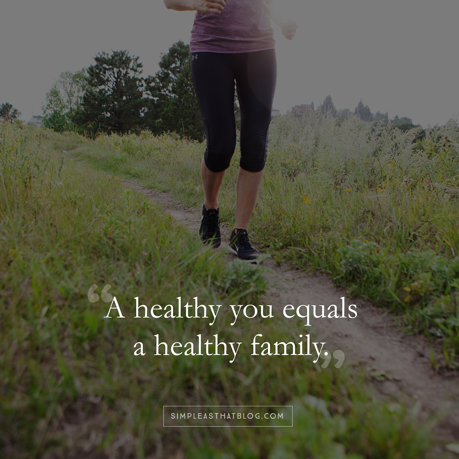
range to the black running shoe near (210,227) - 1893 mm
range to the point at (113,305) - 1054 mm
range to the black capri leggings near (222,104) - 1623 mm
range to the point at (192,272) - 1311 mm
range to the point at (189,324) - 1068 mm
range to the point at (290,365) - 993 mm
